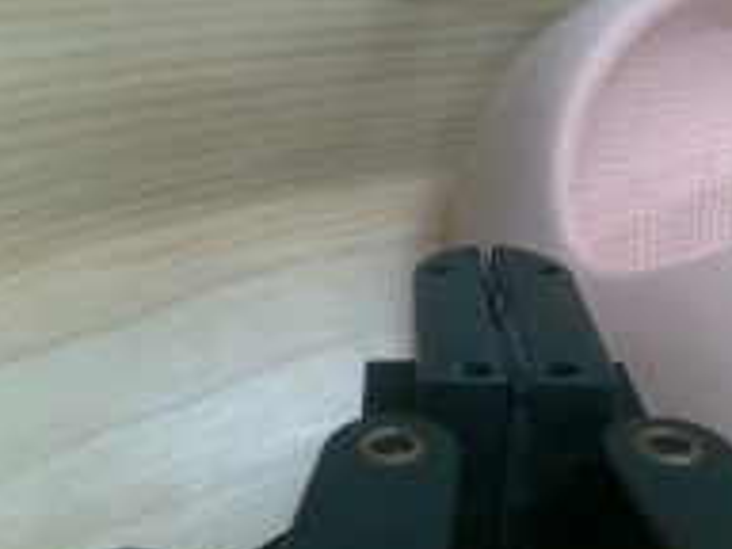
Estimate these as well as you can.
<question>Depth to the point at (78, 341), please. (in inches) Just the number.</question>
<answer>5.0</answer>
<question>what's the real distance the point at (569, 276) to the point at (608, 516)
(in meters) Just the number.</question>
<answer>0.036</answer>
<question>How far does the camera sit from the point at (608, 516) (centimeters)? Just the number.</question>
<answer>7.2</answer>
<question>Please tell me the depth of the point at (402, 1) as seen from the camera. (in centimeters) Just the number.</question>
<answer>16.8</answer>
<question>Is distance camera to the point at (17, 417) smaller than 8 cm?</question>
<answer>Nope.</answer>
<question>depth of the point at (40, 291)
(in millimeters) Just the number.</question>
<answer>129</answer>
